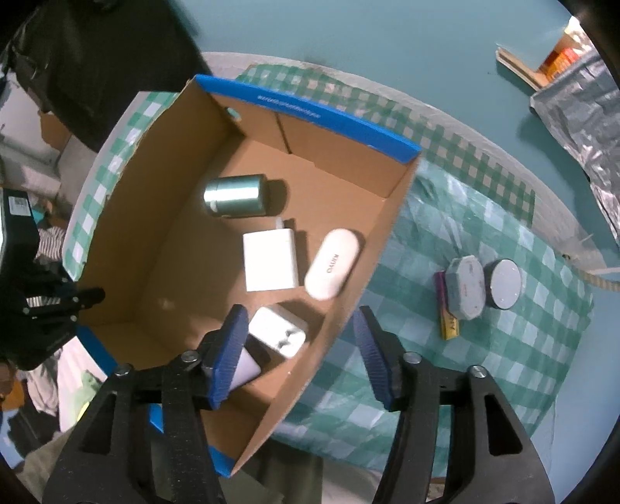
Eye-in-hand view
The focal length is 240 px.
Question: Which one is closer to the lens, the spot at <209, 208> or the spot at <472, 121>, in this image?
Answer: the spot at <209, 208>

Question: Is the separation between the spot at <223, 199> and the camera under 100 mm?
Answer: no

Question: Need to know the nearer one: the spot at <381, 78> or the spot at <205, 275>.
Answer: the spot at <205, 275>

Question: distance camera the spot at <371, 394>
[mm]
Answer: approx. 224 mm

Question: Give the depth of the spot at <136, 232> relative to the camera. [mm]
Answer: approx. 219 mm

